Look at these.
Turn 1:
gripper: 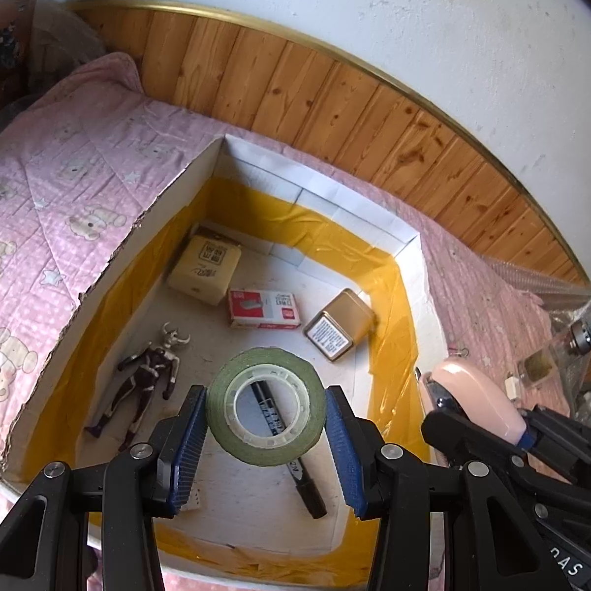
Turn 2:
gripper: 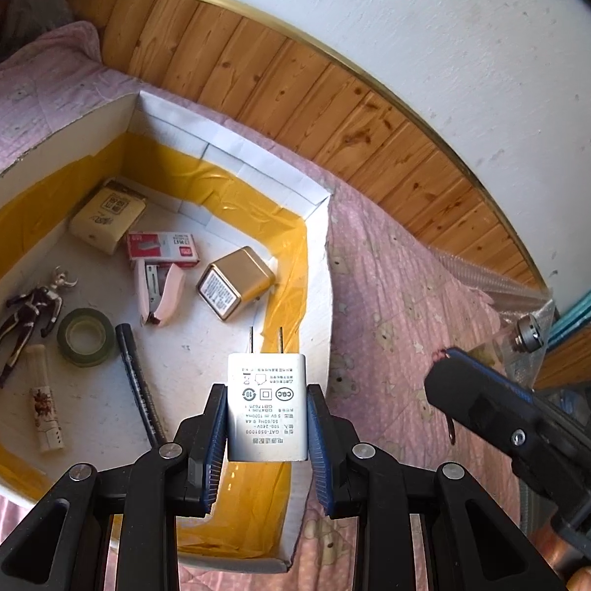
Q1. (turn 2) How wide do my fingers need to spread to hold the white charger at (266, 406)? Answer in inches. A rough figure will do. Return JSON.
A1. {"result_in": 1}

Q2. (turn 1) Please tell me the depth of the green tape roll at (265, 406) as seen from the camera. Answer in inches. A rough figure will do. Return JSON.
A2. {"result_in": 10}

